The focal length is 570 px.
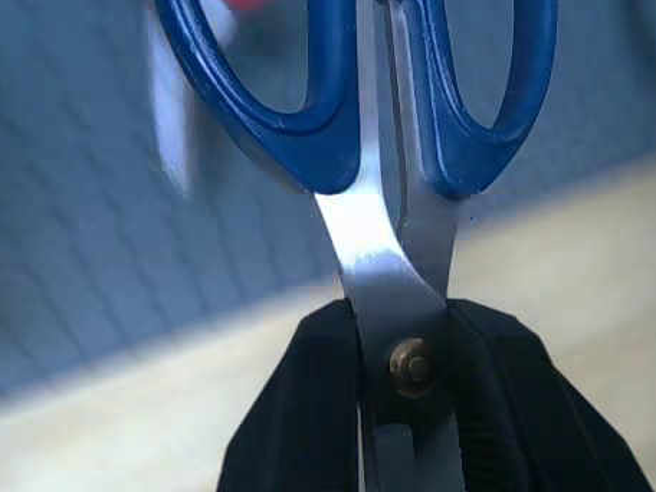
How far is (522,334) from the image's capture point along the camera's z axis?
0.265 ft

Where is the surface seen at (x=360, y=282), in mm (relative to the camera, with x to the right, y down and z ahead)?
(5, 6, 91)

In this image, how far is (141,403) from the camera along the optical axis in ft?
0.927

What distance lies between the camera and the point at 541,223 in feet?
1.109

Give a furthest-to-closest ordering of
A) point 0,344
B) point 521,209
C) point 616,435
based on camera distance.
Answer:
1. point 521,209
2. point 0,344
3. point 616,435

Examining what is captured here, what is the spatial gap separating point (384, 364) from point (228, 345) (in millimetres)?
224

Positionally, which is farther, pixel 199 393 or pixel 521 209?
pixel 521 209

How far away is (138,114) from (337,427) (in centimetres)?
20.3

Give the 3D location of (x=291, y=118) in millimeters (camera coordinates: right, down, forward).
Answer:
(-6, -19, 88)

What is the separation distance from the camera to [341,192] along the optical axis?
93 millimetres

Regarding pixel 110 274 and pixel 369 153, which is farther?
pixel 110 274

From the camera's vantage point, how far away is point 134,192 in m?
0.256

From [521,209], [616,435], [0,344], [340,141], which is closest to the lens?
[616,435]

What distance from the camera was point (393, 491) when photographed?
0.300 ft

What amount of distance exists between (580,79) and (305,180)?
0.905 ft

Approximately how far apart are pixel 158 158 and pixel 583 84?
230 millimetres

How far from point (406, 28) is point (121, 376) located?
0.255 meters

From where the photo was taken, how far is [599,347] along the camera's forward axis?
283 mm

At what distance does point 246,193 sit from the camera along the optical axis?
0.276m

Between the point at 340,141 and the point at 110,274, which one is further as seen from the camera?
the point at 110,274

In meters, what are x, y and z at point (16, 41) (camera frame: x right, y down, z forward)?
(-0.111, -0.073, 0.209)

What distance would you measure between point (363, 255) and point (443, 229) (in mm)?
15

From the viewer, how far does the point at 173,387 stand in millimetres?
287
